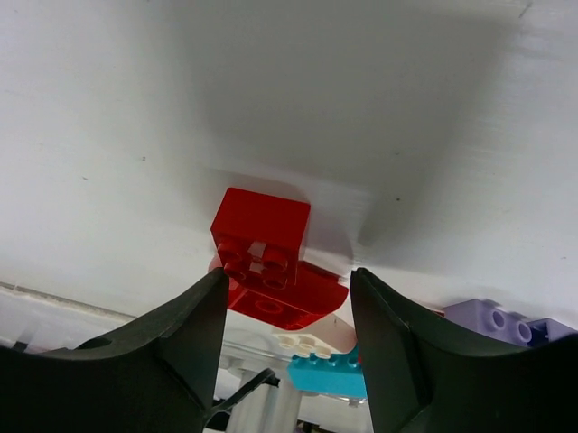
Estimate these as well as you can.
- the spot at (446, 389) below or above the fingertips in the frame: below
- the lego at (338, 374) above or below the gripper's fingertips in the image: below
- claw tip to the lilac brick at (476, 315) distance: 84mm
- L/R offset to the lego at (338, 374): 30mm to the right
